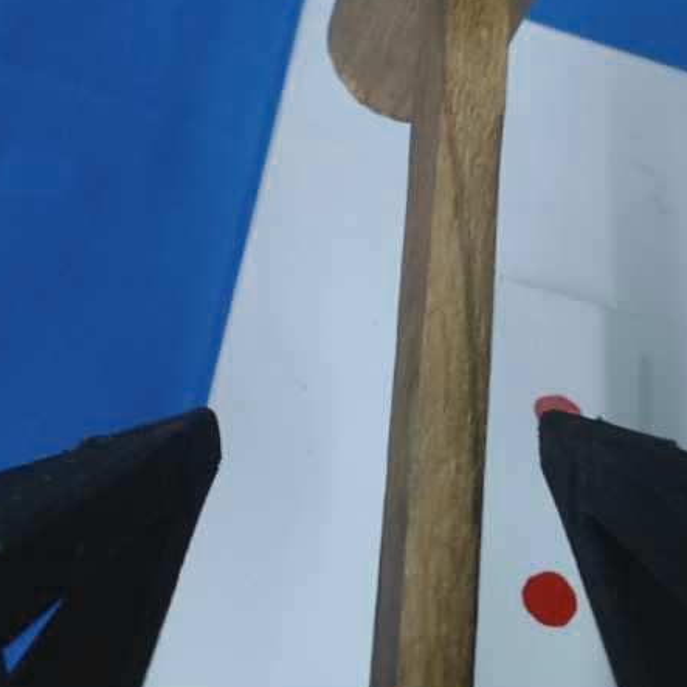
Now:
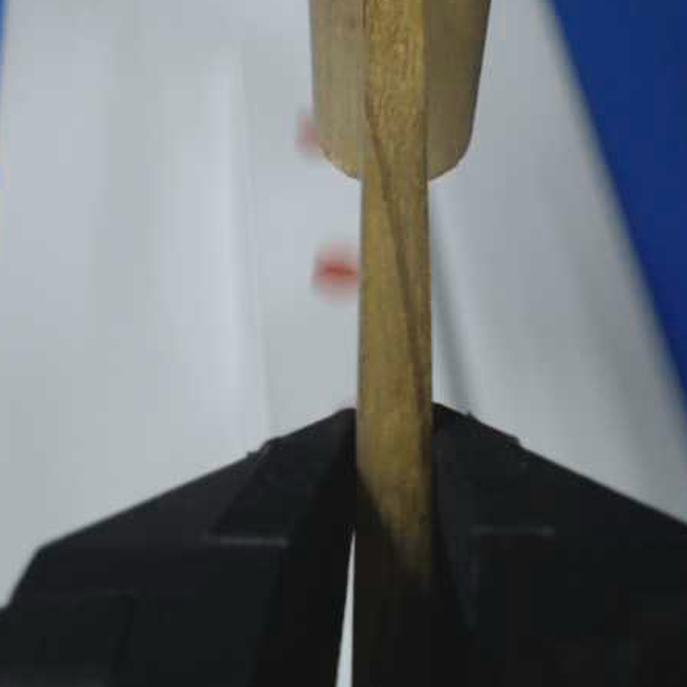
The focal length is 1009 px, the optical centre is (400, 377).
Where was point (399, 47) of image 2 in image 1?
moved
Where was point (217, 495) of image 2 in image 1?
on the gripper
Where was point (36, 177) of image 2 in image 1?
[261, 388]
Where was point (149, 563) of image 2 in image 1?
on the gripper
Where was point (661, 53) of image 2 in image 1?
out of view
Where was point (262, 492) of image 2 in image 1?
on the gripper
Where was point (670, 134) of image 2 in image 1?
out of view
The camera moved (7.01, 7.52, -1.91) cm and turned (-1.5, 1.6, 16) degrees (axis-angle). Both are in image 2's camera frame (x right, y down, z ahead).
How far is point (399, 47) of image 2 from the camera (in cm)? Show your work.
Match in image 1: it moved, so can't triangulate
Depth ≈ 13.9 cm
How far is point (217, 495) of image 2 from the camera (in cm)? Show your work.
Match in image 1: it moves with the camera, so can't triangulate
Depth ≈ 9.4 cm
